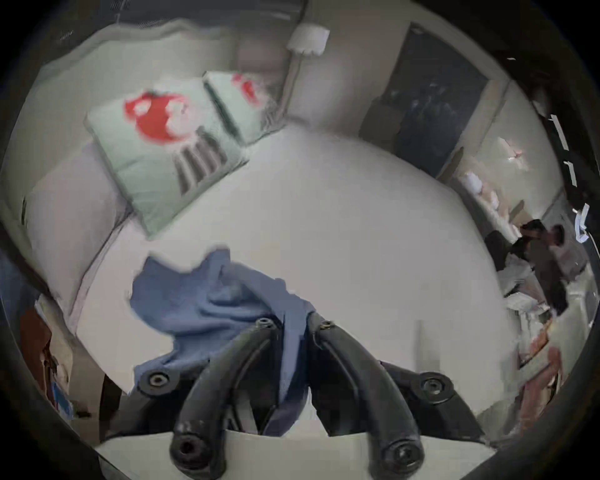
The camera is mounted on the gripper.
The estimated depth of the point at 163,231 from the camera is 345 mm.
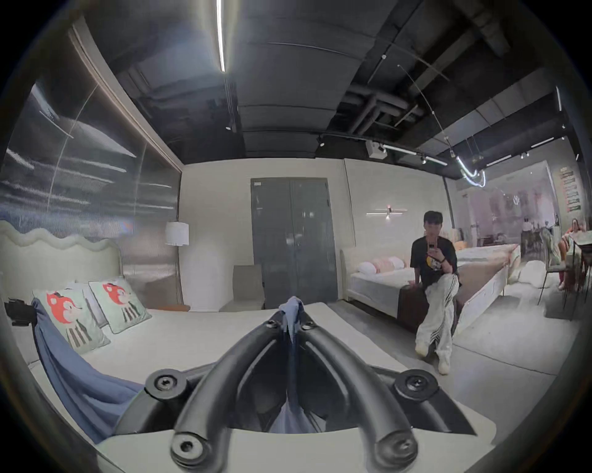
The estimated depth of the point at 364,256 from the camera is 2952 mm.
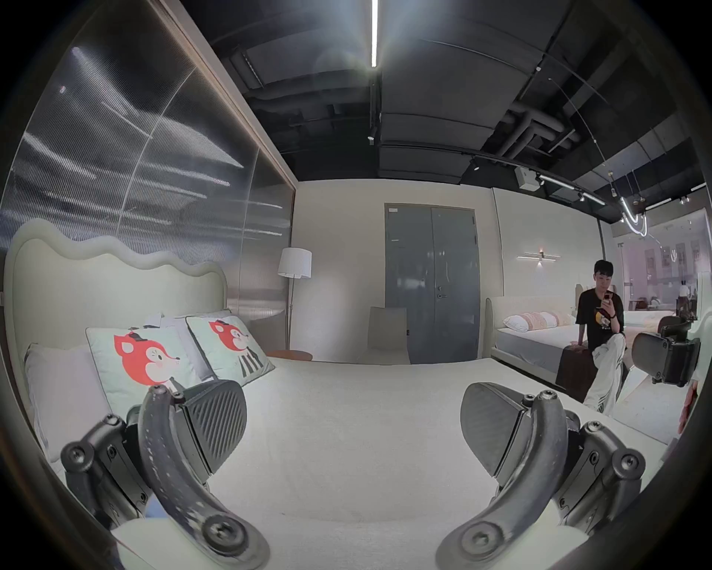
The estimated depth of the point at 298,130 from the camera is 2874 mm.
